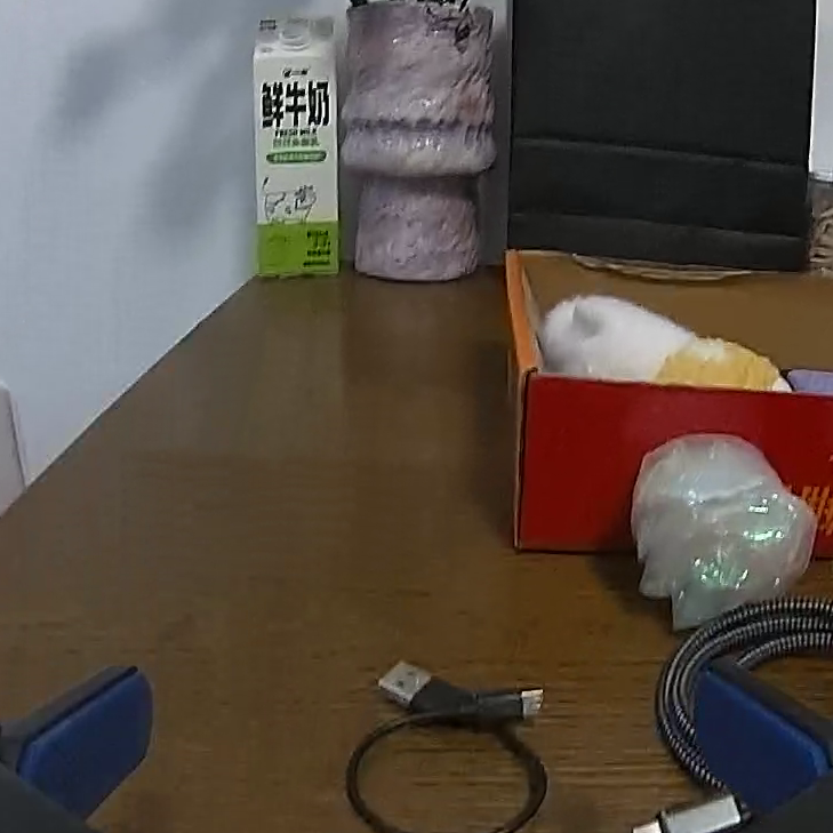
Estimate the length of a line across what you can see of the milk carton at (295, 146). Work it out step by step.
Real span ≈ 7.2 cm
Edge pixels: (255, 147), (338, 146)
Span in pixels = √((338 − 255)² + (147 − 146)²) = 83 px
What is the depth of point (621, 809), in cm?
21.1
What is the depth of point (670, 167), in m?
0.67
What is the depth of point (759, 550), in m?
0.25
